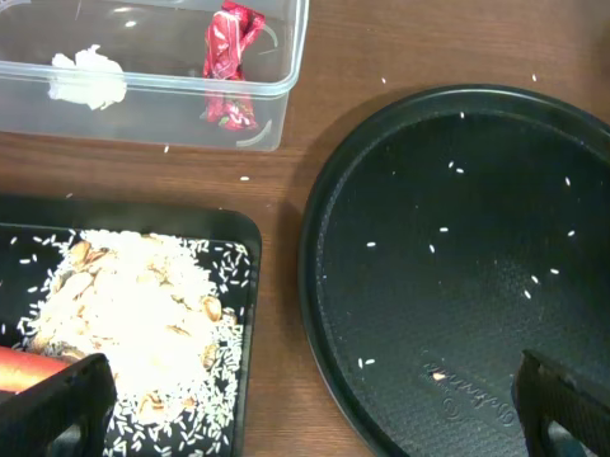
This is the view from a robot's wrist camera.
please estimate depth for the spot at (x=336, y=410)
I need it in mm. roughly 293 mm
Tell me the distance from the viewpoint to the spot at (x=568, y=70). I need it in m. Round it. roughly 0.43 m
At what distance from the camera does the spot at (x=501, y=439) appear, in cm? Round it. roughly 29 cm
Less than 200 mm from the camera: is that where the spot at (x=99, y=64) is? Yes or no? no
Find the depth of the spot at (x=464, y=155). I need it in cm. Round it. roughly 38 cm
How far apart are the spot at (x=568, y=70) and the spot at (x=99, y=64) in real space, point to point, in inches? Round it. roughly 18 in
